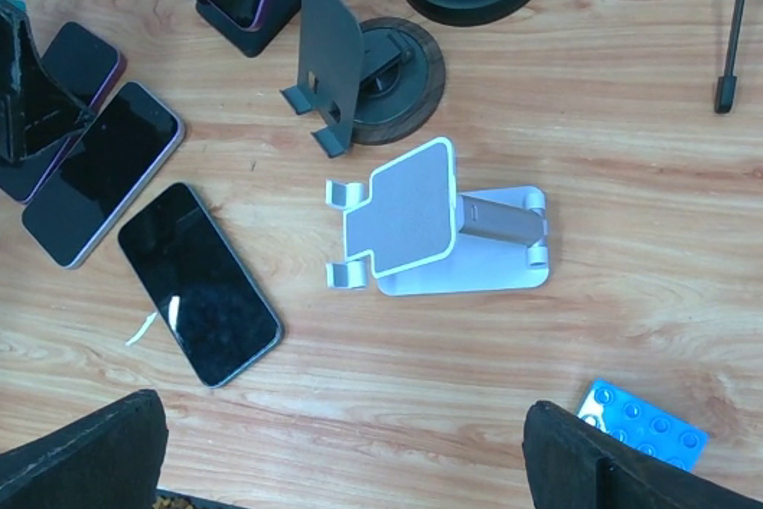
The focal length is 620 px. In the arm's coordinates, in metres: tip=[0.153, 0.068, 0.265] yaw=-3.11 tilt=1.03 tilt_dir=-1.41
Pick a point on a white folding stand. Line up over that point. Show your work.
White folding stand: at (446, 241)
Where the gripper would land: (448, 414)
Error right in the picture ≈ 0.011 m
Error up in the picture ≈ 0.085 m
Picture right, in the arm's axes = (cos(yaw), sin(yaw)) = (cos(-3.11), sin(-3.11)) = (-1.000, -0.032)
Picture up, in the arm's axes = (-sin(yaw), cos(yaw)) = (0.032, -1.000)
Move = error right × picture right + error up × picture up = 0.011 × (-1.000, -0.032) + 0.085 × (0.032, -1.000) = (-0.008, -0.085) m
Target = tip + move = (0.153, 0.068) + (-0.008, -0.085) = (0.145, -0.017) m
Distance to move = √((-0.008)² + (-0.085)²) = 0.085 m
Already lined up (within 0.02 m)? 0.085 ≥ 0.02, so no
